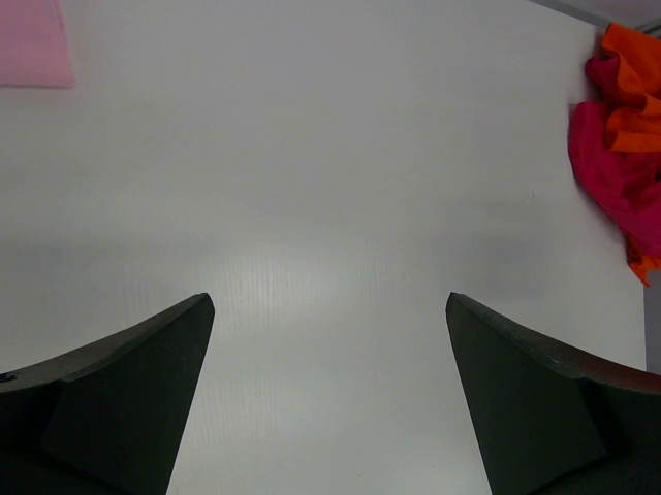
Taking depth into account, pixel column 643, row 155 and pixel column 57, row 112 are 79 centimeters apart.
From the lens, pixel column 57, row 112 is about 32 centimeters away.
As for pixel column 440, row 120 and pixel column 463, row 359, the farther away is pixel column 440, row 120.
The distance between the lens and pixel column 362, row 130 is 45 centimeters.
